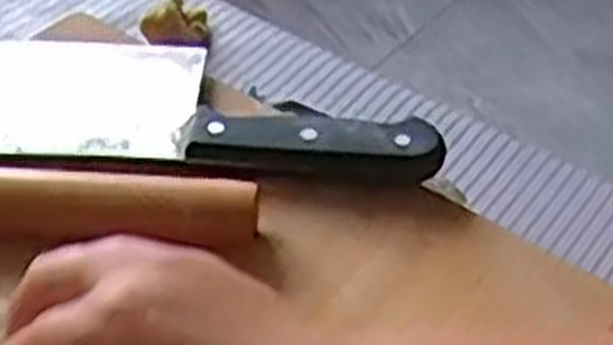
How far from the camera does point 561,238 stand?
54.0cm

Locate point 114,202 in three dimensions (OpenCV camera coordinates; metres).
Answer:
(-0.075, 0.012, 0.445)

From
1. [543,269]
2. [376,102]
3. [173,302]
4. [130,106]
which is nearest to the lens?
[173,302]

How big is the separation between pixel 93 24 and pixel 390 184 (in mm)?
187

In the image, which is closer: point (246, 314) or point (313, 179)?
point (246, 314)

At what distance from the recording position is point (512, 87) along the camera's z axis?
1.835 metres

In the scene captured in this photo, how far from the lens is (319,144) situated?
48.0 centimetres

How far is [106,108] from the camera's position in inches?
20.08

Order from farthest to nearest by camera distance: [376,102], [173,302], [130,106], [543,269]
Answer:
[376,102]
[130,106]
[543,269]
[173,302]

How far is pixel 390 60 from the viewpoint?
6.112 ft

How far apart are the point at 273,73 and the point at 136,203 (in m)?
0.161

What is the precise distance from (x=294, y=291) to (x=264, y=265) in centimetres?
1.6

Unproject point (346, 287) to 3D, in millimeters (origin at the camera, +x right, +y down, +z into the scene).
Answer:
(16, 46, 450)

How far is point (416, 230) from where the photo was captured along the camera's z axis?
47.2 cm

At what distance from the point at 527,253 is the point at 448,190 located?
50mm

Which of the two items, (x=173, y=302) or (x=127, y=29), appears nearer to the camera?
(x=173, y=302)

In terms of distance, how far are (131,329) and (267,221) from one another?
0.139m

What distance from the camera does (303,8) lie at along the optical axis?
2.009m

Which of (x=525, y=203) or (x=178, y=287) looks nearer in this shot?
(x=178, y=287)

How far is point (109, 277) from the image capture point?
367 millimetres

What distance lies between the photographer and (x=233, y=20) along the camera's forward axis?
60.8 cm

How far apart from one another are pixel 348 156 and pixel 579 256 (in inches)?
5.40

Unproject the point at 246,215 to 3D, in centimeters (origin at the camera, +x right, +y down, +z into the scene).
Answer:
(-2.4, 1.7, 44.8)
